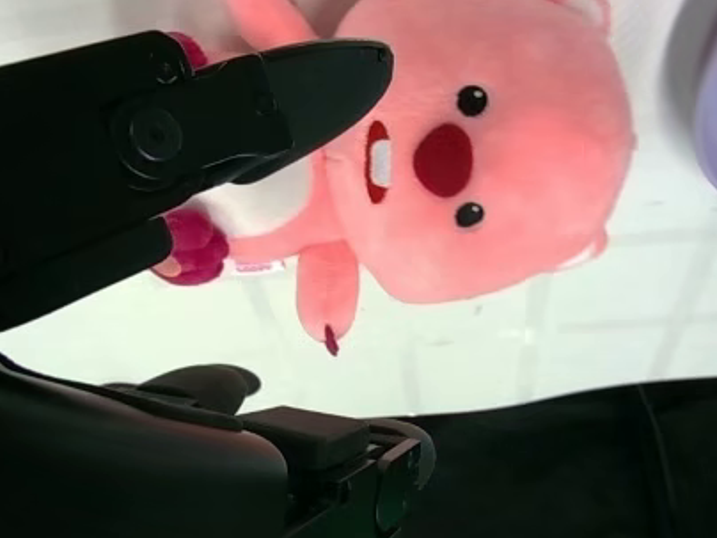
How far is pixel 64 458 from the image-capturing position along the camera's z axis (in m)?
0.061

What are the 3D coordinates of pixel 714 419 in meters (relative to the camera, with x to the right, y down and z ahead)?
(0.379, 0.162, 0.768)

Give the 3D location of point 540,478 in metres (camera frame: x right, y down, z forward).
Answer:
(0.212, 0.246, 0.828)

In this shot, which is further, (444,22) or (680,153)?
(680,153)

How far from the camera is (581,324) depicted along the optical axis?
18.48 inches

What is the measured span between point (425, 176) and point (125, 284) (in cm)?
25.5

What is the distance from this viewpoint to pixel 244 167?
9.6 centimetres

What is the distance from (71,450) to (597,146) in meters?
0.209

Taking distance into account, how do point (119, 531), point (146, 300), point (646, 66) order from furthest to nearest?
point (146, 300)
point (646, 66)
point (119, 531)

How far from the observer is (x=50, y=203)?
7.5 cm

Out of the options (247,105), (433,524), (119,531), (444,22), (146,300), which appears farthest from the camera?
(433,524)

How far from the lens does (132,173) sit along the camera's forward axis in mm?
82

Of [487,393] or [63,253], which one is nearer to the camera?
[63,253]

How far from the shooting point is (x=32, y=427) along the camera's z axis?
0.195 feet

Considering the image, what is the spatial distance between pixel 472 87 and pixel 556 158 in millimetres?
36

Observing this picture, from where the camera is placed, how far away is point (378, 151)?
24.0 centimetres

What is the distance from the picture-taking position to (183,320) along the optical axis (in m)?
0.459

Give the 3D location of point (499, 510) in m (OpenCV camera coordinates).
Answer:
(0.166, 0.287, 0.833)

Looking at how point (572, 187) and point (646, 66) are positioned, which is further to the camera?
point (646, 66)

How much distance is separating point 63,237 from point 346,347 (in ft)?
1.370

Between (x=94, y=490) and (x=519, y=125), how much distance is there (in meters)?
0.198

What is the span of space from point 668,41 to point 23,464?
0.310 metres

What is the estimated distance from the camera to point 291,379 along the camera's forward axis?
1.713ft
